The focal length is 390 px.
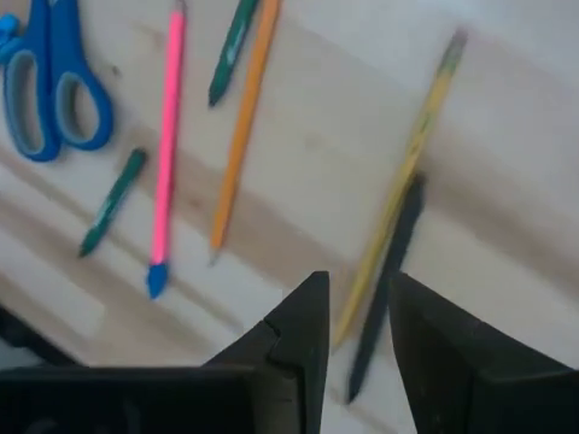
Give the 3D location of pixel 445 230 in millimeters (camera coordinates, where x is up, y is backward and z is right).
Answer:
(-8, -208, 85)

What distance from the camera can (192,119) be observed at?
0.24 m

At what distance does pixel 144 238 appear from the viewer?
0.859ft

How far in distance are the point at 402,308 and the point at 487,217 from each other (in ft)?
0.46

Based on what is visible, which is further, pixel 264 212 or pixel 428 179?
pixel 264 212

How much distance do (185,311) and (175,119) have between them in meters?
0.12

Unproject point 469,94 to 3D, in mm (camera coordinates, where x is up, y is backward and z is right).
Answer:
(62, -192, 92)

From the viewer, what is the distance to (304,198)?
227 mm

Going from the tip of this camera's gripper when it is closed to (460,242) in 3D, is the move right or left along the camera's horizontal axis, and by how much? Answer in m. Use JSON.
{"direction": "right", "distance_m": 0.073}

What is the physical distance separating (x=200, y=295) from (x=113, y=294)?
0.07 metres

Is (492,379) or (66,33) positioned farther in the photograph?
(66,33)

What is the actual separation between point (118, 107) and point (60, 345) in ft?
0.59

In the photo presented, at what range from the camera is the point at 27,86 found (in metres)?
0.26

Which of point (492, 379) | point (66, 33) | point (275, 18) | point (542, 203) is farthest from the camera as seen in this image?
point (66, 33)

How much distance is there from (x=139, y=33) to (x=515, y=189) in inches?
9.02

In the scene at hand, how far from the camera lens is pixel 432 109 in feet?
0.65

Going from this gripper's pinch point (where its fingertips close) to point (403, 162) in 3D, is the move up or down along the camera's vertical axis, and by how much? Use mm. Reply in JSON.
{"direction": "up", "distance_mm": 49}

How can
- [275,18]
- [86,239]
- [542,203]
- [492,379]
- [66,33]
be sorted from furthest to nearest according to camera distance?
[86,239], [66,33], [275,18], [542,203], [492,379]

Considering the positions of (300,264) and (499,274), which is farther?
(300,264)

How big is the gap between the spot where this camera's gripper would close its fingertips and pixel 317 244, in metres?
0.12

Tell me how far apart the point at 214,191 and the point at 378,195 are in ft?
0.32

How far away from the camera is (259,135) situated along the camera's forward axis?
0.23 metres

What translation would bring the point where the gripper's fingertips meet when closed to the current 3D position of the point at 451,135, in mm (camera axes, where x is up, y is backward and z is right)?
(62, -90, 65)

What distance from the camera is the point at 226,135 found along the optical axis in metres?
0.23

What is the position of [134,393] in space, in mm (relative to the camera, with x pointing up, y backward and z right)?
(-16, -36, -14)

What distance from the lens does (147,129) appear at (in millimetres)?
247

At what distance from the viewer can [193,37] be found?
228 mm
